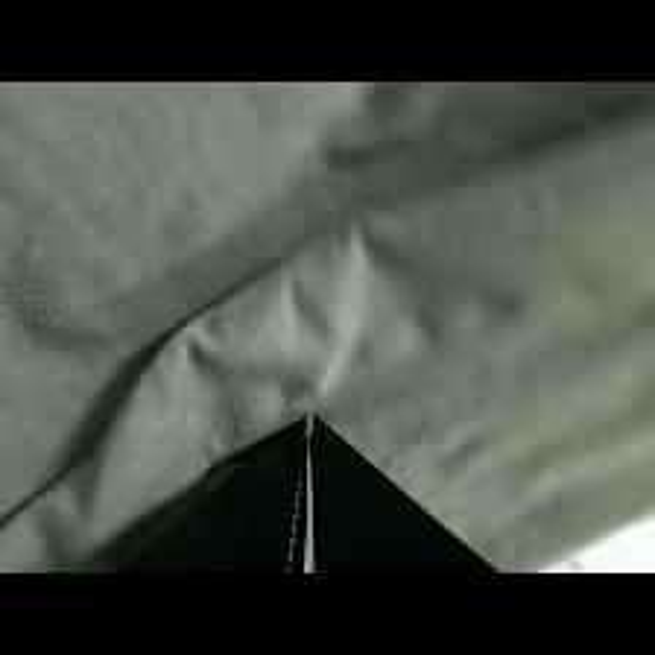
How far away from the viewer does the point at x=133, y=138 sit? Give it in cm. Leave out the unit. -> 16.1
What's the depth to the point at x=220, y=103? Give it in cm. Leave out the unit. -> 17.5
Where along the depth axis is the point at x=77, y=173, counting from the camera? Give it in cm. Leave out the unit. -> 15.4
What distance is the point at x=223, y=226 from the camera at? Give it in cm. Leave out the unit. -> 17.7
